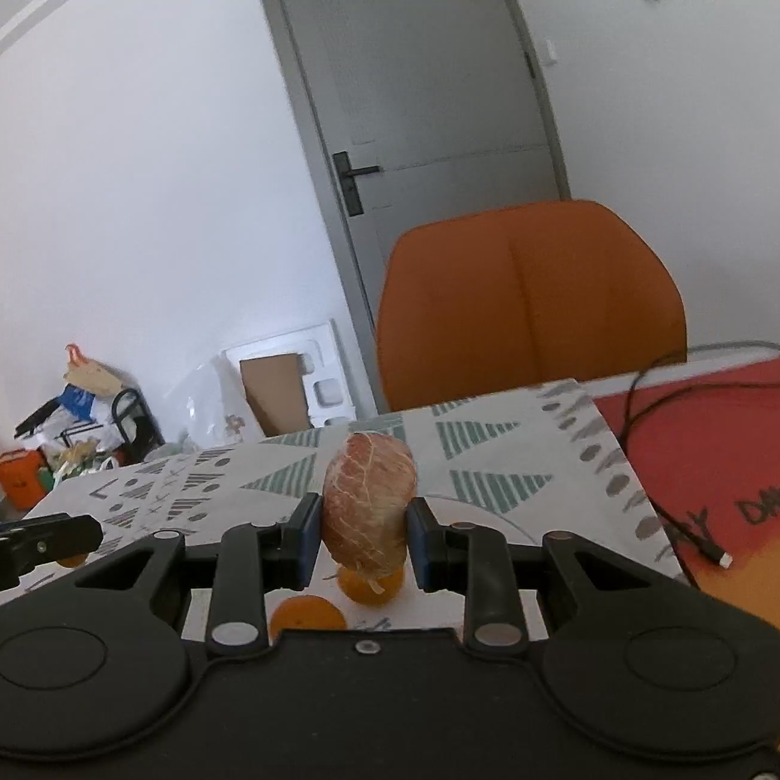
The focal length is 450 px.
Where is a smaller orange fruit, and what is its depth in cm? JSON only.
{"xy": [393, 587], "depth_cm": 24.5}
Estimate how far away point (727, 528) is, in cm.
21.4
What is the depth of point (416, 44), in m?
1.208
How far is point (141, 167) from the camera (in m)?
1.442
